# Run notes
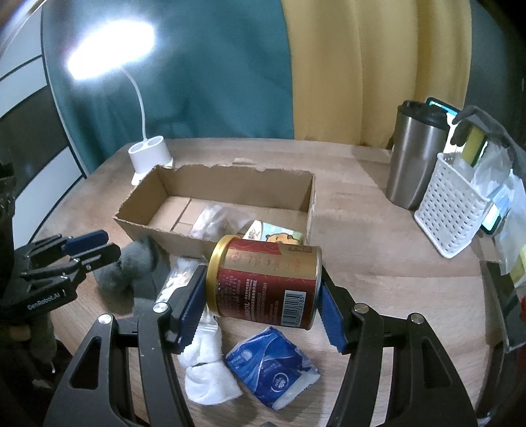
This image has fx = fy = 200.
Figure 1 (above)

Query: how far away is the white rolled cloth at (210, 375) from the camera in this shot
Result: About 13.0 centimeters.
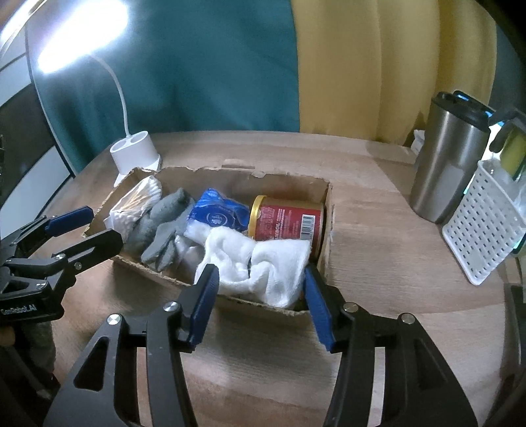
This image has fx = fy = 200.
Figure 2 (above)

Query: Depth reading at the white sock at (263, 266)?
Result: About 12.8 centimeters.
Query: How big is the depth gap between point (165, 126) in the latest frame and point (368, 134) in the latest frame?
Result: About 11.6 centimeters.
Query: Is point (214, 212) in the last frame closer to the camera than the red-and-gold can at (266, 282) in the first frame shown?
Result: Nope.
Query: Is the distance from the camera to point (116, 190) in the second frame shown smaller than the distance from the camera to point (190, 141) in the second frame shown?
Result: Yep.
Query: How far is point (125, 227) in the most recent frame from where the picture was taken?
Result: About 19.1 centimeters.
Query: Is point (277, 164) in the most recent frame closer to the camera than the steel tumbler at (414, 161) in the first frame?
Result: Nope.
